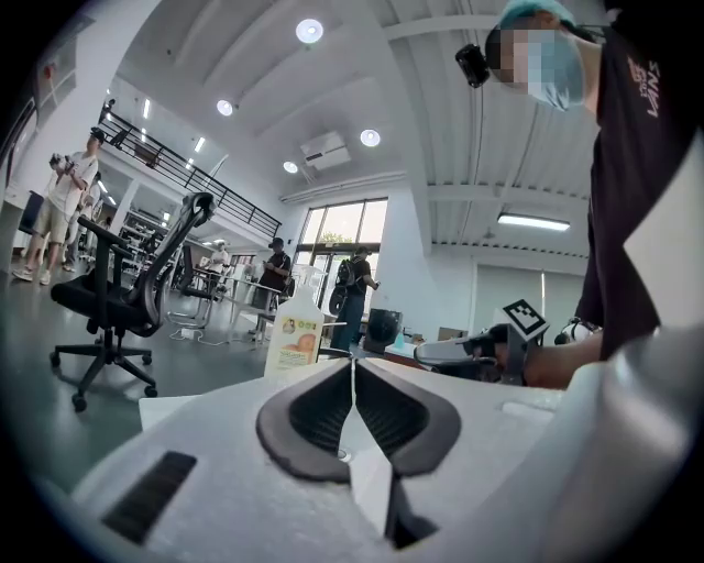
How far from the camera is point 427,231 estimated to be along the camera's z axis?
2.848m

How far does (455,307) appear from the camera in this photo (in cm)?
327.9

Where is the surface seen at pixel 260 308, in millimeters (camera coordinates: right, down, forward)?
(-1275, 431, 2092)

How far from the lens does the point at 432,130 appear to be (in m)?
1.300

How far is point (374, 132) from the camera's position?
11.106 feet

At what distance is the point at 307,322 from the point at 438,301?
3.758 m

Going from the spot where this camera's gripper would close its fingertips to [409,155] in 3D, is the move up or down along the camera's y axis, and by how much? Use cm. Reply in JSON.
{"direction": "up", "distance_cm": 135.8}

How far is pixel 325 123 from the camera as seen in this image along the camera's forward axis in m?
3.840

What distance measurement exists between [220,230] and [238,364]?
18.782 feet

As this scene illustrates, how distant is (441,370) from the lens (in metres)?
0.195

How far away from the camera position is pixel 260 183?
5484 mm

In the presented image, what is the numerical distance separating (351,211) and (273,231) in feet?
10.838

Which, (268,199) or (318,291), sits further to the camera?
(268,199)

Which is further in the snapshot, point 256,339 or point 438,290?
point 438,290

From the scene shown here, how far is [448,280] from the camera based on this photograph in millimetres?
3488

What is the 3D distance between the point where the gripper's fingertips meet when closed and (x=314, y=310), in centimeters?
23.1

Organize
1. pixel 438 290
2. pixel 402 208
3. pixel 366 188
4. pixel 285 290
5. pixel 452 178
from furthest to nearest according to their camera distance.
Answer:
pixel 366 188, pixel 402 208, pixel 438 290, pixel 285 290, pixel 452 178

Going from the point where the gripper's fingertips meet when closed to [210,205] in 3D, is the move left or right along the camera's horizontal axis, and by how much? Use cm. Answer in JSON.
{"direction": "left", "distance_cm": 85.4}

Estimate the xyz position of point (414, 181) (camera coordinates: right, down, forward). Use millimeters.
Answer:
(761, -1189, 1843)

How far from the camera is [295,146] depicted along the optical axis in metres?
4.765

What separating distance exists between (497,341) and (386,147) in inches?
227.14

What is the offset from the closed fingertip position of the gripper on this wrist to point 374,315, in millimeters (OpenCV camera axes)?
(434, 730, 3251)

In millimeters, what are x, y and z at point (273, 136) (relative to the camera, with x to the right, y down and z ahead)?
(-2708, -4779, 4333)

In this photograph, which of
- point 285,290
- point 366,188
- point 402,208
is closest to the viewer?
point 285,290

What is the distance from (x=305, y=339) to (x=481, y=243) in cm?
418.1

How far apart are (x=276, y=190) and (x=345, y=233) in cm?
377.0
